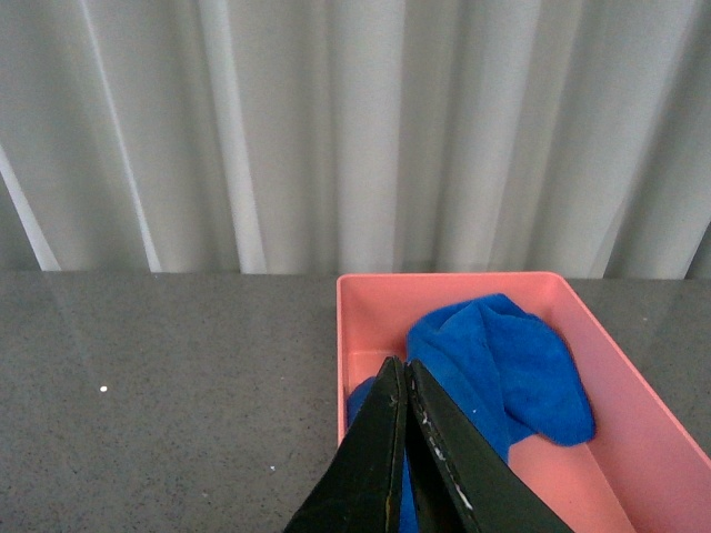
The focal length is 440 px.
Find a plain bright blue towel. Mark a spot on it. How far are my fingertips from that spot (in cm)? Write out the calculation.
Where the fingertips would meet: at (390, 371), depth ≈ 10.0 cm
Plain bright blue towel: at (500, 372), depth ≈ 43.4 cm
Forward = object depth − fingertip depth = 43.4 − 10.0 = 33.4 cm
Right of the fingertips ≈ 13.4 cm
Down from the fingertips ≈ 7.6 cm
Distance = √(forward² + right² + down²) = √(33.4² + 13.4² + 7.6²) = 36.8 cm
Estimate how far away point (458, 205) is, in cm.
62.5
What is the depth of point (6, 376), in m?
0.483
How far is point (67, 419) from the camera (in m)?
0.436
